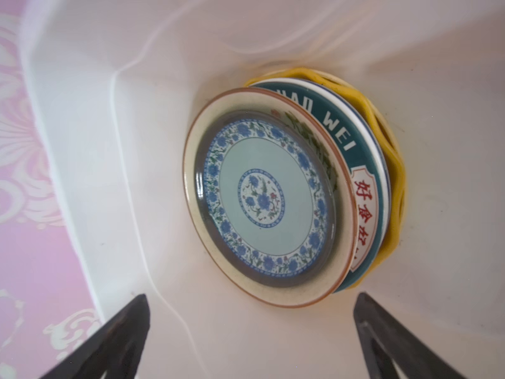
**left or right to line up w/ the white plastic bin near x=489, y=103?**
Right.

**How much distance separates the camera from the plate near x=243, y=99? Roughly is fine.**
16 centimeters.

**If we only count the gripper's forward direction, how far is the white plastic bin from the fingertips? Roughly is fine.**
7 centimeters.

**up or down in the cam view to aim at the plate near x=243, y=99**
Up.

